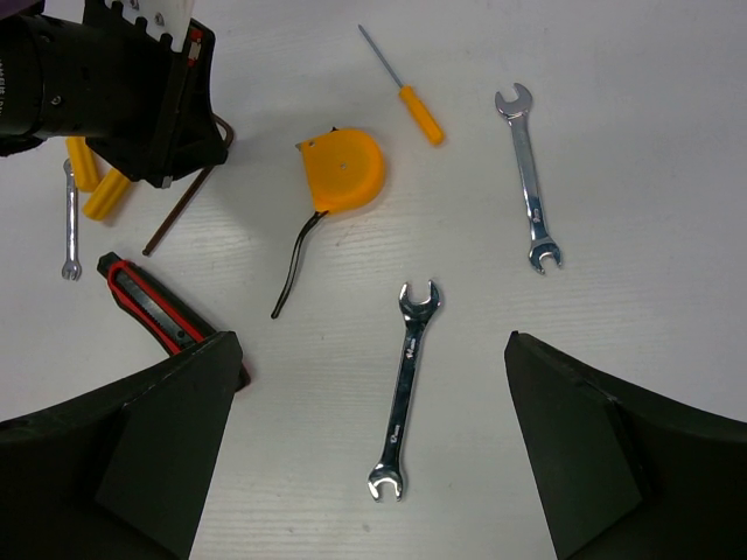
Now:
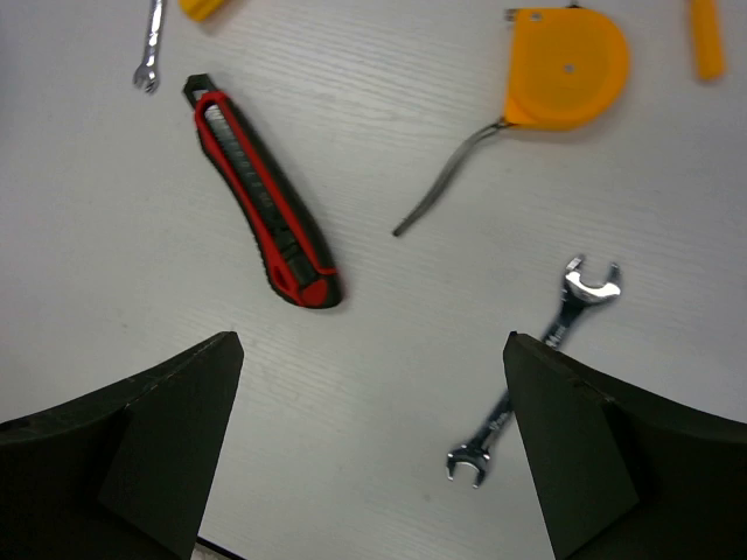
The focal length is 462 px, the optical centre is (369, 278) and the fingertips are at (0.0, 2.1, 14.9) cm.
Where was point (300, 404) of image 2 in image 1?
[243, 483]
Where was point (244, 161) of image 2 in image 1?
[150, 302]
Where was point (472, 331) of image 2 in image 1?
[352, 370]
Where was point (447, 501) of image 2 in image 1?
[384, 523]
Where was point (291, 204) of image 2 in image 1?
[190, 321]
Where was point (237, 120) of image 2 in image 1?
[139, 275]
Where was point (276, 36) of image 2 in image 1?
[155, 212]
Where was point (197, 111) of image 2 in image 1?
[109, 278]
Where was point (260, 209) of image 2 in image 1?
[169, 332]
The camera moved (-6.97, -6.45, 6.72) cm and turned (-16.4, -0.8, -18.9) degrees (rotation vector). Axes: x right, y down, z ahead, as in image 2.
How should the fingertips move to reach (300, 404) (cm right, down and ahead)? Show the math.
In image 1: (243, 483)
Lens distortion: small
Without the rotation = (243, 483) rotated by (16.4, 0.8, 18.9) degrees = (223, 295)
Shift in y = 295 - 404 = -109 px
Pixels from centre = 295 - 278 = 17 px
Depth = (focal length · move down - pixels from centre · move ahead) / shift = (462 · (-6.45) - 17 · 6.72) / (-109) = (-2979.9 - 114.24) / (-109) = -3094.14 / (-109) = 28.4 cm
Right of the camera = (x - centre x) · depth / focal length = (300 - 369) · 28.4 / 462 = -4.2 cm
Down from the camera = (y - centre y) · depth / focal length = (404 - 278) · 28.4 / 462 = 7.7 cm
Offset = (right, down, depth) - fingertips = (-4.2, 7.7, 28.4) - (0.0, 2.1, 14.9) = (-4.2, 5.6, 13.5) cm
Between the fingers? no
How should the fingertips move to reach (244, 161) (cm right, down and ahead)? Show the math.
In image 1: (150, 302)
Lens distortion: small
Without the rotation = (150, 302) rotated by (16.4, 0.8, 18.9) degrees = (174, 95)
Shift in x = 174 - 244 = -70 px
Pixels from centre = 174 - 369 = -195 px
Depth = (focal length · move right - pixels from centre · move ahead) / shift = (462 · (-6.97) - (-195) · 6.72) / (-70) = (-3220.14 - (-1310.4)) / (-70) = -1909.74 / (-70) = 27.3 cm
Right of the camera = (x - centre x) · depth / focal length = (244 - 369) · 27.3 / 462 = -7.4 cm
Down from the camera = (y - centre y) · depth / focal length = (161 - 278) · 27.3 / 462 = -6.9 cm
Offset = (right, down, depth) - fingertips = (-7.4, -6.9, 27.3) - (0.0, 2.1, 14.9) = (-7.4, -9.0, 12.4) cm
Between the fingers? no
